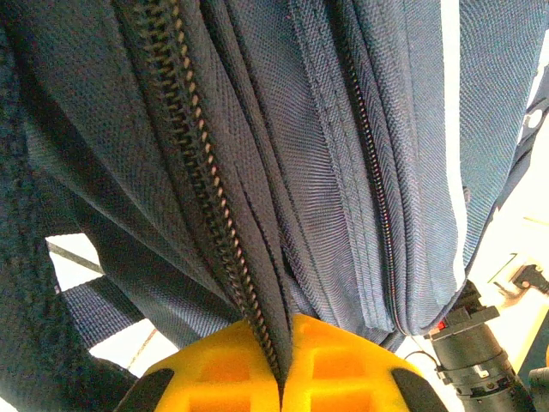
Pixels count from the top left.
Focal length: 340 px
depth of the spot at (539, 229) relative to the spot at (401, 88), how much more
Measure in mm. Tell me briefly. 708 mm behind.
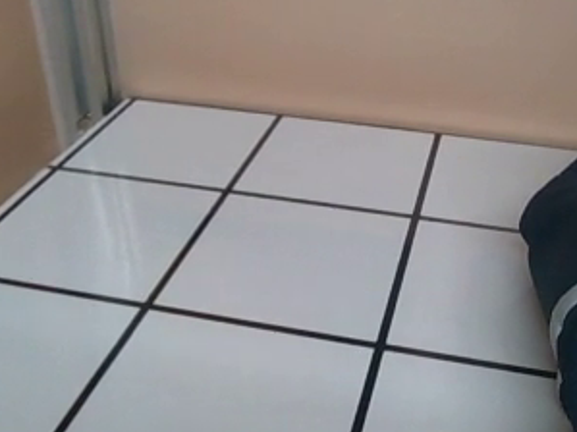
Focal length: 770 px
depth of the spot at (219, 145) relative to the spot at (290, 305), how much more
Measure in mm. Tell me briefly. 131 mm behind.
